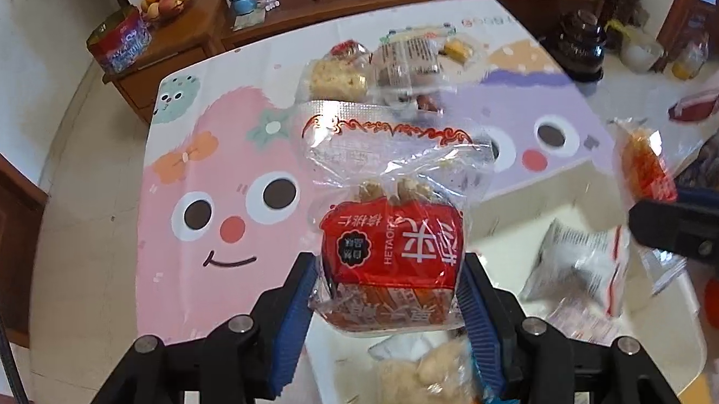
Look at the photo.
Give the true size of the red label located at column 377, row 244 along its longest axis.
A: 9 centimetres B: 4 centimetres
B
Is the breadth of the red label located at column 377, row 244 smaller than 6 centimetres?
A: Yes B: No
A
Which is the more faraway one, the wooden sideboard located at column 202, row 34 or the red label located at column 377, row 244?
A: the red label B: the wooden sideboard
B
